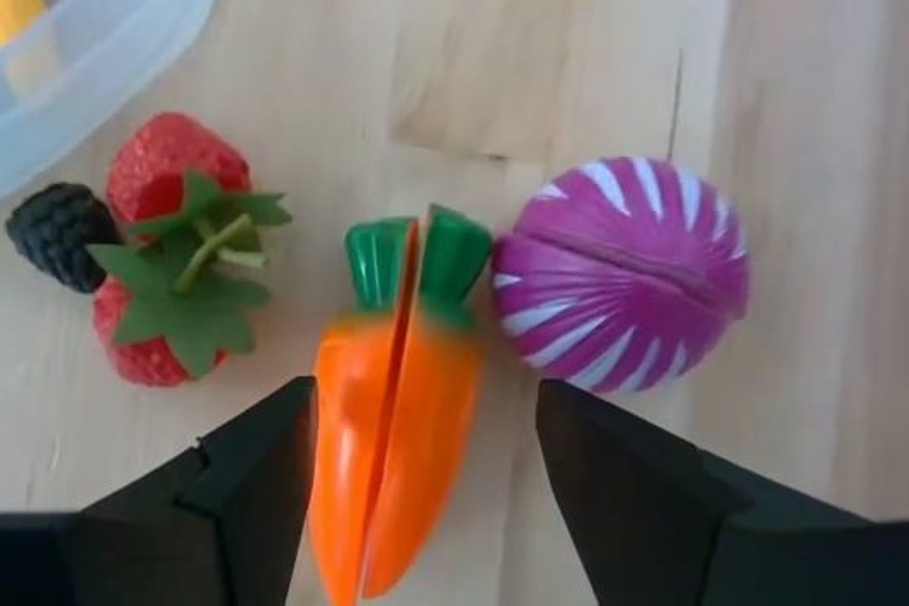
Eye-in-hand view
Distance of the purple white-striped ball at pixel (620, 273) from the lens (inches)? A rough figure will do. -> 4
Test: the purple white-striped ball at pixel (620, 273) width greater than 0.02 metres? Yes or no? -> Yes
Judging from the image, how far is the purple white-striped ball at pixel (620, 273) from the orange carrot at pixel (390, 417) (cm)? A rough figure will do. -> 5
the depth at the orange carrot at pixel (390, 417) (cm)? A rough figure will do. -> 11
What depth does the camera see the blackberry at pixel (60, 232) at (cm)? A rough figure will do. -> 13
